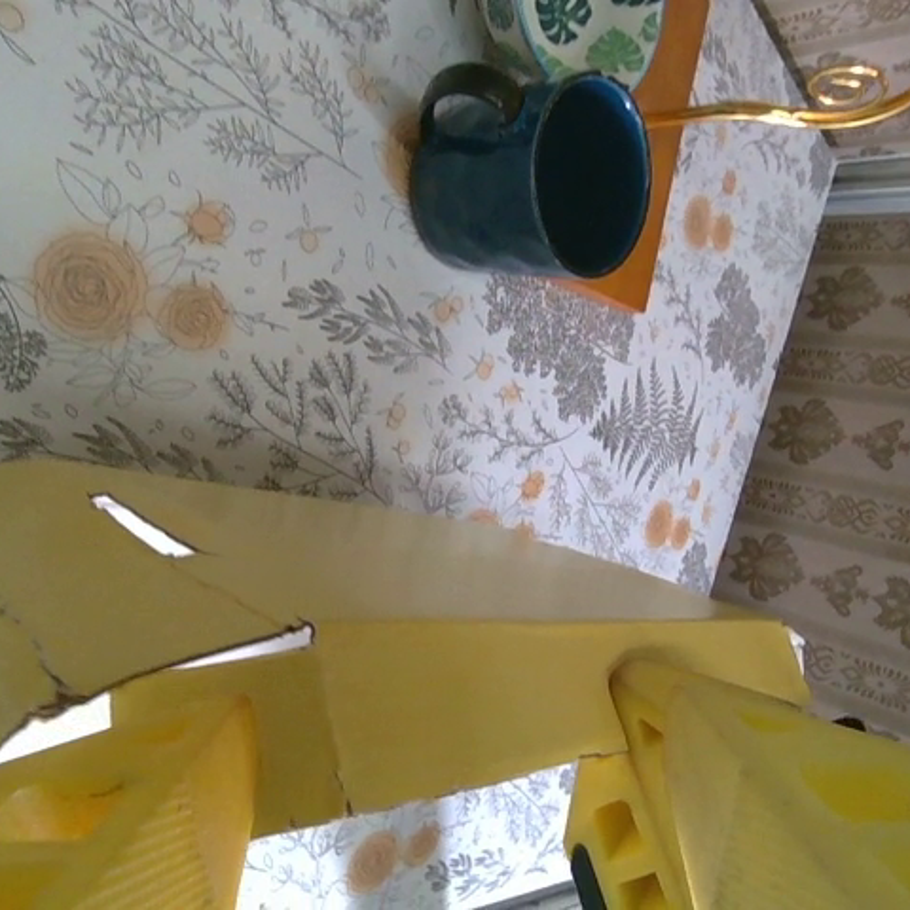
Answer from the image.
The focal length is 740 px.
Q: Compare the dark blue glossy mug with the yellow cardboard at (x=48, y=605): which one is closer to the camera?
A: the yellow cardboard
Q: open gripper how much for the dark blue glossy mug?
A: roughly 78 millimetres
Q: Could you work out the distance between the dark blue glossy mug at (x=531, y=175) and the yellow cardboard at (x=48, y=605)?
A: roughly 254 millimetres
Q: So how long's the dark blue glossy mug?
A: roughly 115 millimetres
